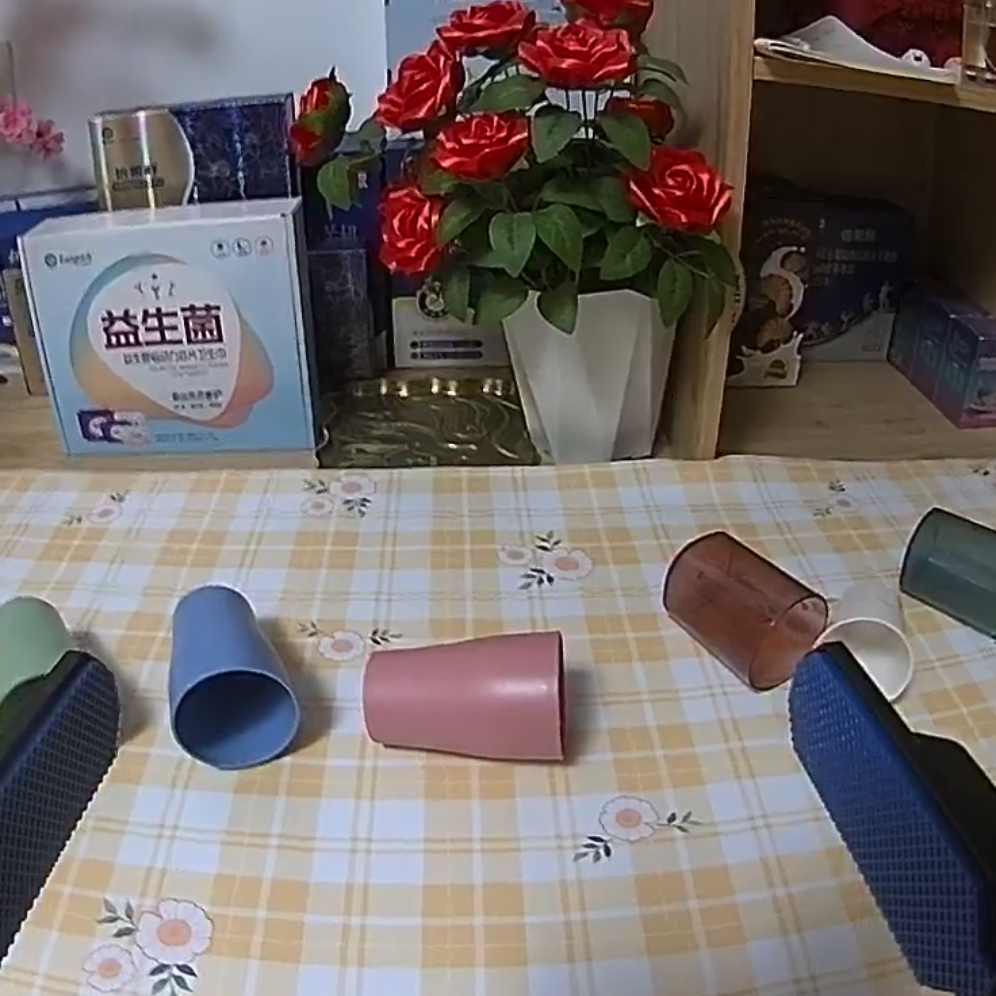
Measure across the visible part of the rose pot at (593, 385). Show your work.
Physical size ~ 13.1 cm
Opposite edges: (517, 381), (666, 373)
Size in the image = sqrt((666 - 517)**2 + (381 - 373)**2) = 149 px
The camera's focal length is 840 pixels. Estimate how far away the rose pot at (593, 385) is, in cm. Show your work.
Distance = focal length * physical size / size in the image = 840 * 13.1 / 149 = 73.9 cm
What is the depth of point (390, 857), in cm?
37.8
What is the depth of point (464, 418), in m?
0.85
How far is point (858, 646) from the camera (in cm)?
44.9
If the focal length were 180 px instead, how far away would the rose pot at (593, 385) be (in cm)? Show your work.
Distance = focal length * physical size / size in the image = 180 * 13.1 / 149 = 15.8 cm
